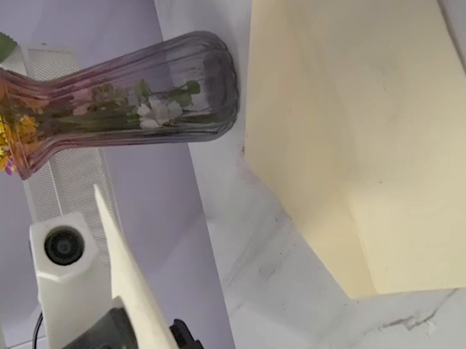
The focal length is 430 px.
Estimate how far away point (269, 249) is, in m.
0.445
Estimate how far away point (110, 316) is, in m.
0.164
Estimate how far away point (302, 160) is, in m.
0.301
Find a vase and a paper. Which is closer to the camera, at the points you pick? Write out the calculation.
Vase: pixel (160, 94), depth ≈ 40.9 cm
Paper: pixel (369, 139), depth ≈ 26.4 cm
Compare the depths: 26.4 < 40.9
Closer: paper
